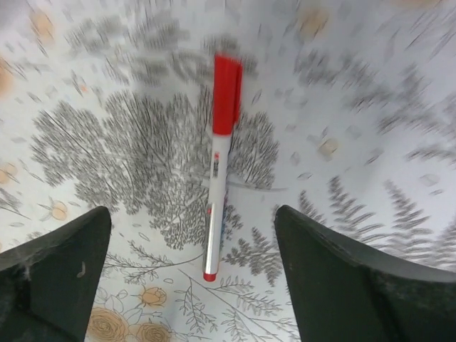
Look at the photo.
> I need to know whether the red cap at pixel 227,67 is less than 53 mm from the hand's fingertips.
No
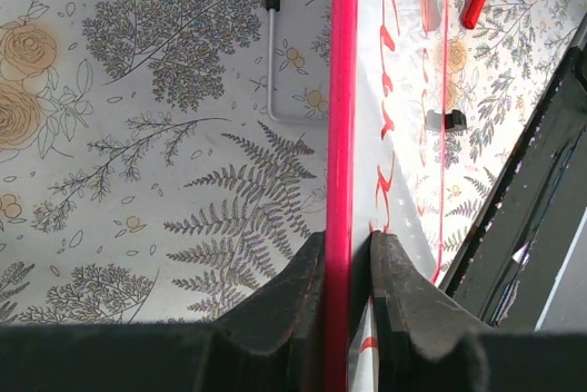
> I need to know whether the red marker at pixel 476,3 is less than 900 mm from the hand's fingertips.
Yes
